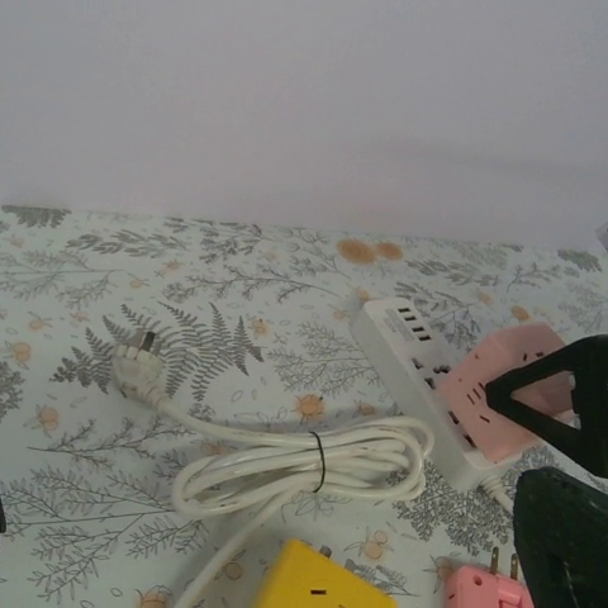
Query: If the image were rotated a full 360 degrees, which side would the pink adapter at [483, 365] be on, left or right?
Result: right
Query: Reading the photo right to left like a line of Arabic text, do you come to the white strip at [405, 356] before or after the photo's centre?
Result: before
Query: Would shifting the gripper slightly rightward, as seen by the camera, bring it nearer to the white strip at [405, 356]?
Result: yes
